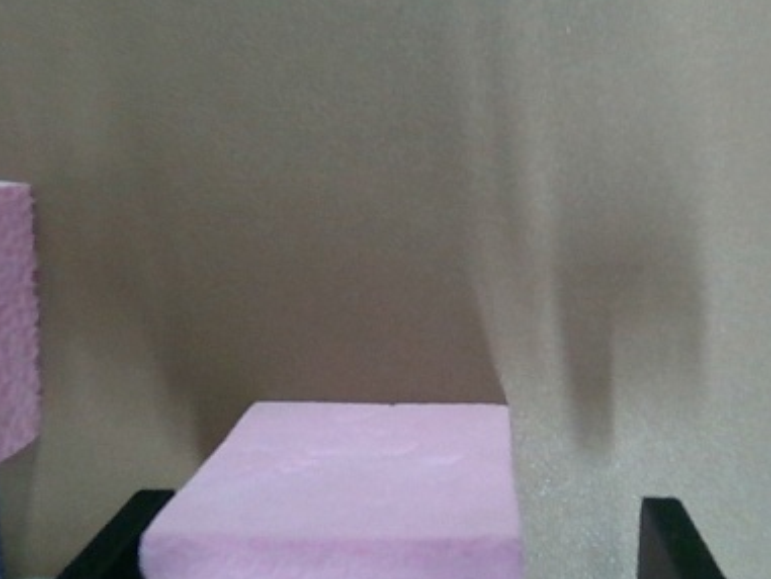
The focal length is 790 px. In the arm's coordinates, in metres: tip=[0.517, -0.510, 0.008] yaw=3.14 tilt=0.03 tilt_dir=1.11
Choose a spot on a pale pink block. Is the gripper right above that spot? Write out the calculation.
Pale pink block: pixel (334, 565)
Going straight down, the gripper lands at: (410, 538)
Error right in the picture ≈ -0.007 m
Error up in the picture ≈ 0.019 m, after correcting for the viewing angle (in raw pixels, the point is below the landing spot)
Picture right, in the arm's axes = (cos(yaw), sin(yaw)) = (cos(3.14), sin(3.14)) = (-1.000, 0.002)
Picture up, in the arm's axes = (-sin(yaw), cos(yaw)) = (-0.002, -1.000)
Move = error right · picture right + error up · picture up = -0.007 · (-1.000, 0.002) + 0.019 · (-0.002, -1.000) = (0.007, -0.019) m
Target = tip + move = (0.517, -0.510) + (0.007, -0.019) = (0.524, -0.529) m
Distance to move = √(0.007² + (-0.019)²) = 0.02025 m
Lined up (within 0.02 m)? 0.02025 ≥ 0.02, so no
